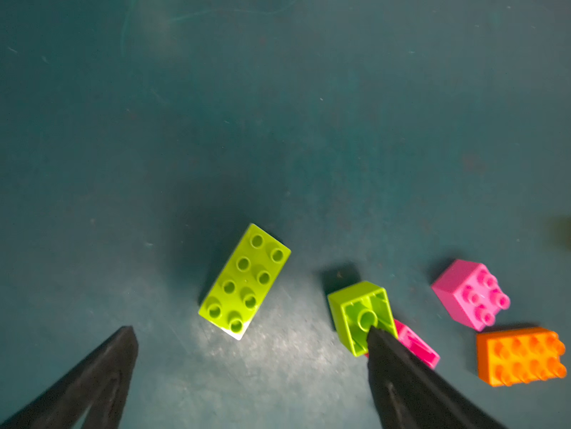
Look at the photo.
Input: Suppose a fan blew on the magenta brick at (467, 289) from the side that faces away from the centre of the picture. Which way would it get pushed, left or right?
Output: left
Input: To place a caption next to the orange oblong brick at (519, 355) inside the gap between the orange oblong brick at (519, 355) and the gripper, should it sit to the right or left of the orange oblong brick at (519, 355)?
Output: left
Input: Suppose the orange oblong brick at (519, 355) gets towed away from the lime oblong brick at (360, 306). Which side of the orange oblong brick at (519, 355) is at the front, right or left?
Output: right
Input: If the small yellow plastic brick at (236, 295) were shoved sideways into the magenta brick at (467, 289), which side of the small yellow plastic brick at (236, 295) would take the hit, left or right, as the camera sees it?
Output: right
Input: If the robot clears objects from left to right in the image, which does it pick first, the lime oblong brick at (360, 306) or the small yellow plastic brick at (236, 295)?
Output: the small yellow plastic brick
